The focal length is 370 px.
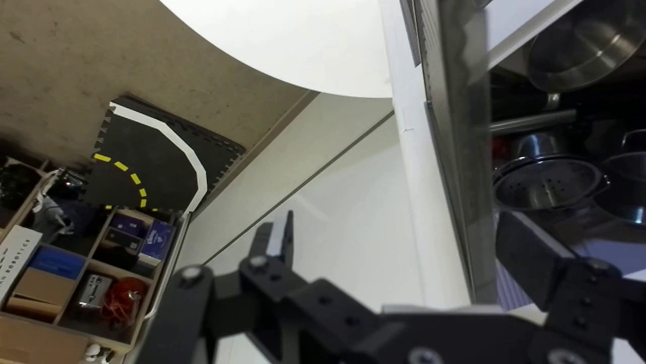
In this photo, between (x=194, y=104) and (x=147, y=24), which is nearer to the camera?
(x=147, y=24)

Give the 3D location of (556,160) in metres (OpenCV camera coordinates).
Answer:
(0.225, -0.023, 0.360)

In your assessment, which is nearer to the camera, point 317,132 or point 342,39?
point 342,39

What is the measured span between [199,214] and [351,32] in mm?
1879

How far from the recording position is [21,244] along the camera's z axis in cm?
163.4

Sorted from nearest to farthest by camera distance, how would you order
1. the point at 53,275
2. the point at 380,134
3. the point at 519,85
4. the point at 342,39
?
the point at 519,85 → the point at 342,39 → the point at 380,134 → the point at 53,275

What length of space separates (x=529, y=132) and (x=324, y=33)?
0.406 metres

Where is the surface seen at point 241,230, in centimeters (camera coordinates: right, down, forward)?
(-34.9, 19.8, 155.8)

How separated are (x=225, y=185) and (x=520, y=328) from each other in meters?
2.103

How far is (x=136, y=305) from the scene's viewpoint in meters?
1.932

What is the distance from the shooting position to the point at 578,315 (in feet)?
0.283

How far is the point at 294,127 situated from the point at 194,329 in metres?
1.580

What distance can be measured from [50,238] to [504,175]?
2.105 meters

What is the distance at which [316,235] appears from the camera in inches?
41.49

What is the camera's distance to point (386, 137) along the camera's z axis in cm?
101.8

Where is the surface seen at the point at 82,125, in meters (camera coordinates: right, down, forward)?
(-1.201, -0.288, 1.836)

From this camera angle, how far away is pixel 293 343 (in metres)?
0.098

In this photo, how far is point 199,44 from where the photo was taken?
1493 mm

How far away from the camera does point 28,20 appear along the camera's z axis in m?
1.440

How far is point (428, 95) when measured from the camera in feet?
1.139

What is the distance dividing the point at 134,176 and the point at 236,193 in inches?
24.18

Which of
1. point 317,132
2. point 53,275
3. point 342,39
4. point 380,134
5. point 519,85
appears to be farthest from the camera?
point 53,275

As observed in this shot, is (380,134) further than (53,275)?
No
